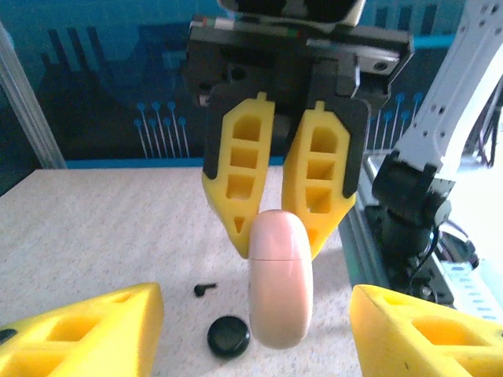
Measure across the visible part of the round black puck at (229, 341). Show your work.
Real size ~ 4.4 cm
Opposite edges: (229, 316), (229, 357)
Size in the image = 357 - 316 = 41 px
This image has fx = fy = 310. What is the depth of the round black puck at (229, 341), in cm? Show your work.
Distance = focal length * real size / size in the image = 310 * 4.4 / 41 = 33.3 cm
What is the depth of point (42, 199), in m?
0.640
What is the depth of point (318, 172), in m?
0.128
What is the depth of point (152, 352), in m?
0.085
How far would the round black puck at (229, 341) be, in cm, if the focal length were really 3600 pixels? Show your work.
Distance = focal length * real size / size in the image = 3600 * 4.4 / 41 = 386.3 cm
